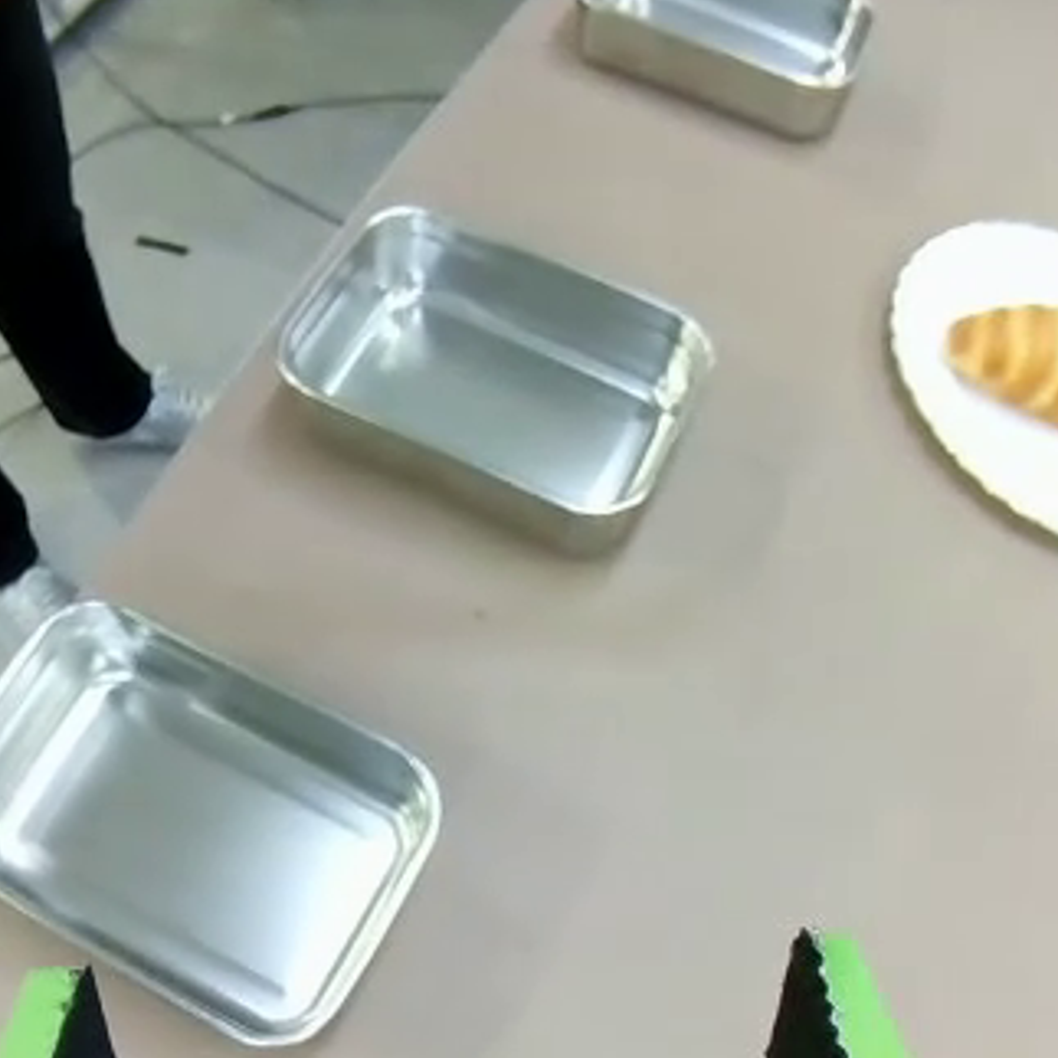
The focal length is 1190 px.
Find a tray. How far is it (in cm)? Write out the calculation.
Position in the image: (204, 830)
Edge pixels: (102, 959), (258, 682)
Apparent size = sqrt((258 - 102)^2 + (959 - 682)^2) = 318 px
Physical size: about 13.2 cm
Distance = focal length * physical size / apparent size = 1190 * 13.2 / 318 = 49.4 cm
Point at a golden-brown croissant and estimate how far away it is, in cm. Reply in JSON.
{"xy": [1043, 358], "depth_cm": 54.0}
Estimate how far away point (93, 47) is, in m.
2.01
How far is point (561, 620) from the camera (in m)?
0.54
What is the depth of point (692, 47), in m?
0.63
